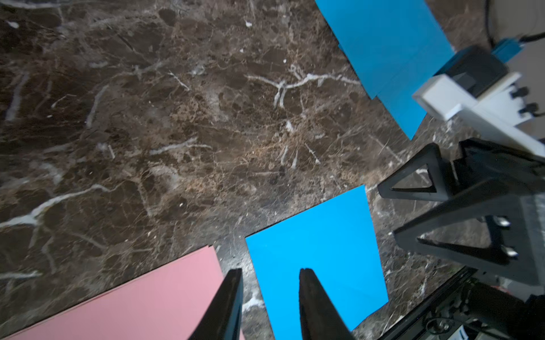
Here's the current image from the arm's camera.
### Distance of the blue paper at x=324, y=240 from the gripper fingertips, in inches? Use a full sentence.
Measured from the fingertips, the blue paper at x=324, y=240 is 7.5 in away.

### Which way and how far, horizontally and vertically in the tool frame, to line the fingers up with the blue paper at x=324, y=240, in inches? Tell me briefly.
Move 3.0 in right and 4.5 in down.

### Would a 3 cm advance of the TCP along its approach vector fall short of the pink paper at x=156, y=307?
yes

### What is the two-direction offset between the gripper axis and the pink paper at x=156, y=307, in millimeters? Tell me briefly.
Shift 120 mm left and 123 mm down.

